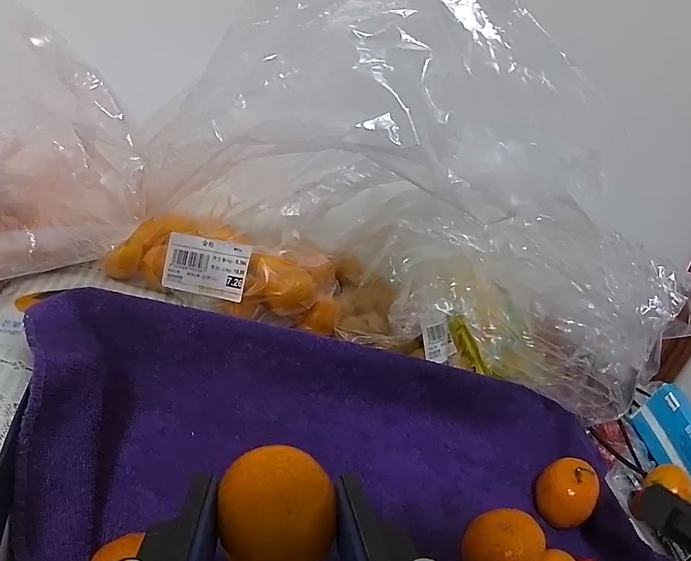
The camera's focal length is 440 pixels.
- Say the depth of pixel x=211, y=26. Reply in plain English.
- From the viewpoint of this photo, pixel x=211, y=26 is 12.1 in away.
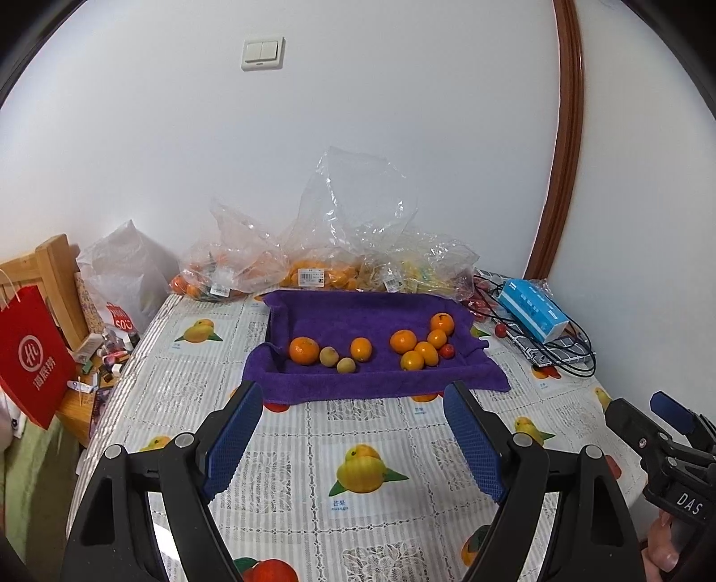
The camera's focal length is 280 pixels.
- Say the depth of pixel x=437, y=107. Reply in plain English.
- From the viewpoint of this photo, pixel x=437, y=107 is 18.8 in away.
